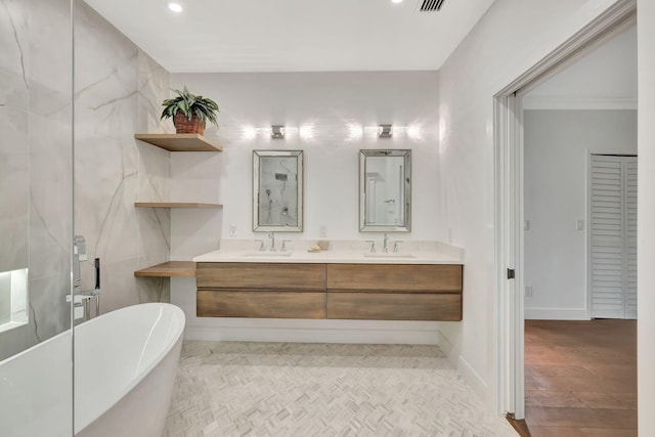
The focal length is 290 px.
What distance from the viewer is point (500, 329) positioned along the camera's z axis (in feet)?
5.82

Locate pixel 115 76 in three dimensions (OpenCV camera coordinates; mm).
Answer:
(-1578, -1057, 2143)

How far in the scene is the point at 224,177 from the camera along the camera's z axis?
281 cm

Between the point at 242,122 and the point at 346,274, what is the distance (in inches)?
69.6

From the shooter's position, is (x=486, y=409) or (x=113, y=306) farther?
(x=113, y=306)

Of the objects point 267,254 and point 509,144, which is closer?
point 509,144

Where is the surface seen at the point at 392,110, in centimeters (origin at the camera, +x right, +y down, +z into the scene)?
(62, -104, 277)

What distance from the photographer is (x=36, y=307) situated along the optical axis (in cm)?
71

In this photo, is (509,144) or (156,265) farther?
(156,265)

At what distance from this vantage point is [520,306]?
5.66 feet

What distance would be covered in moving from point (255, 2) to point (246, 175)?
1394mm

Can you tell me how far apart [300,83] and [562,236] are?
333 cm

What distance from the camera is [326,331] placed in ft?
9.09

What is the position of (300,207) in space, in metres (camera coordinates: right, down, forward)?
(-0.26, -0.11, 2.77)

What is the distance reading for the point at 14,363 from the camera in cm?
66

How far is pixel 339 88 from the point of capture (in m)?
2.77

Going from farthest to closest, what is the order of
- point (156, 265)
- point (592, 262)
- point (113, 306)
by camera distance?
point (592, 262)
point (156, 265)
point (113, 306)

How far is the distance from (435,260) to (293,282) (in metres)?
1.14

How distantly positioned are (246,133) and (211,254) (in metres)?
1.19

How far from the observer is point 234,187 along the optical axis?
111 inches

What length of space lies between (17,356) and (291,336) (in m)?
2.29

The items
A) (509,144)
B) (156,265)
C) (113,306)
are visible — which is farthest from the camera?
(156,265)

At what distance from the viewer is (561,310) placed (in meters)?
3.27
